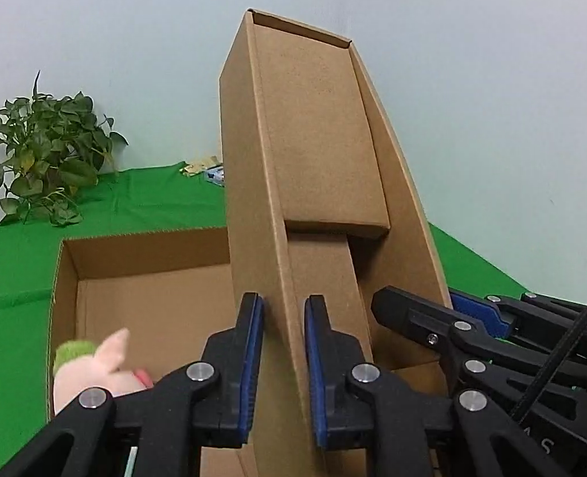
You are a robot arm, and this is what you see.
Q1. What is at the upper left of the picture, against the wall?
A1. A leafy green plant

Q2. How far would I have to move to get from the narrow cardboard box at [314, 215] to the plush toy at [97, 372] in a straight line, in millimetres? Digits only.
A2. 240

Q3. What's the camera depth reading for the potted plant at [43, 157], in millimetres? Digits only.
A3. 757

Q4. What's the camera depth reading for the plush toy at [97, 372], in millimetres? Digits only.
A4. 256

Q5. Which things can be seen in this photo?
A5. There are cardboard boxes, a pink soft-looking toy, a leafy plant, a green surface, a pale wall and black and blue gripper parts.

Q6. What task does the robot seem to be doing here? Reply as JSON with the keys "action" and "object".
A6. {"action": "gripping", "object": "tall cardboard box"}

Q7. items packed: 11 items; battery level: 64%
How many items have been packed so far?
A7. So far, 11 items have been packed.

